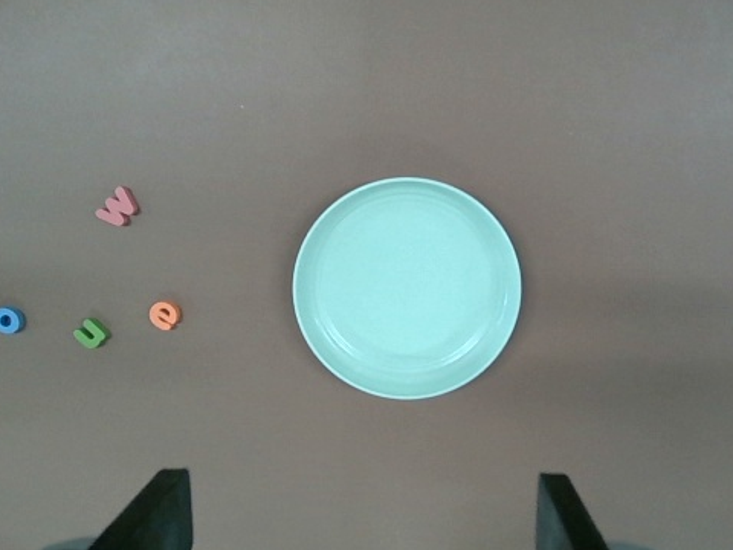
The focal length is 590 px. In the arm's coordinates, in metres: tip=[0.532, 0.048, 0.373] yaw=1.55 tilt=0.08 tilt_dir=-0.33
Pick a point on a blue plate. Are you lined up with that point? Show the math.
Blue plate: at (406, 277)
Going straight down, the gripper lands at: (401, 261)
Error right in the picture ~ 0.004 m
Error up in the picture ~ -0.015 m
Picture right, in the arm's axes = (cos(yaw), sin(yaw)) = (cos(1.55), sin(1.55)) = (0.021, 1.000)
Picture up, in the arm's axes = (-sin(yaw), cos(yaw)) = (-1.000, 0.021)
Move = error right * picture right + error up * picture up = 0.004 * (0.021, 1.000) + (-0.015) * (-1.000, 0.021) = (0.015, 0.004) m
Goal = tip + move = (0.532, 0.048) + (0.015, 0.004) = (0.547, 0.052) m
Distance to move = sqrt(0.015**2 + 0.004**2) = 0.016 m
Lined up (within 0.02 m)? 0.016 < 0.02, so yes
